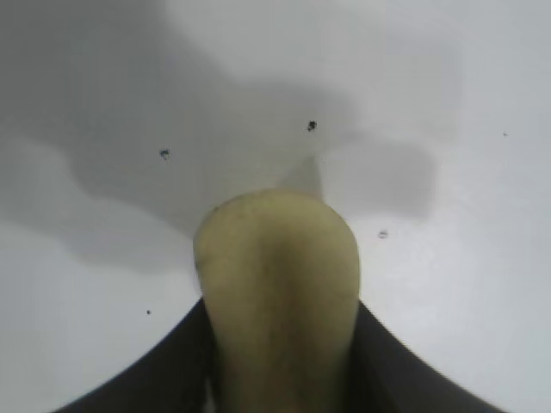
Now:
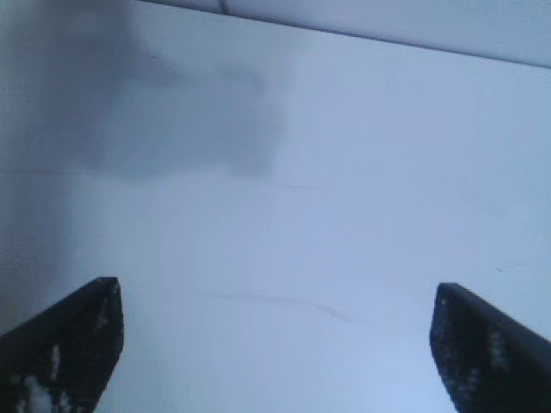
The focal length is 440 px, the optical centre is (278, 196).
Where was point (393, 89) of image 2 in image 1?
out of view
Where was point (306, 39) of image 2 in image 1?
out of view
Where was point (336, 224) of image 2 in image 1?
out of view
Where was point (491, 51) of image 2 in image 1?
out of view
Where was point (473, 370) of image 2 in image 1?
on the gripper
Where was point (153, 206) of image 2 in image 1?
out of view
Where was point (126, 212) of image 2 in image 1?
out of view
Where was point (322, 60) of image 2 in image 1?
out of view
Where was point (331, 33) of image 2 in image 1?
out of view
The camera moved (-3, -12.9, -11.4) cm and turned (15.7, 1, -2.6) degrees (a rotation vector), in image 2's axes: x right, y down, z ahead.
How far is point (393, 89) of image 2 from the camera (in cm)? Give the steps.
In image 1: out of view, so can't triangulate
Estimated depth ≈ 27.1 cm
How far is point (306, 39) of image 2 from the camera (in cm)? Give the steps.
In image 1: out of view, so can't triangulate
Estimated depth ≈ 27.0 cm
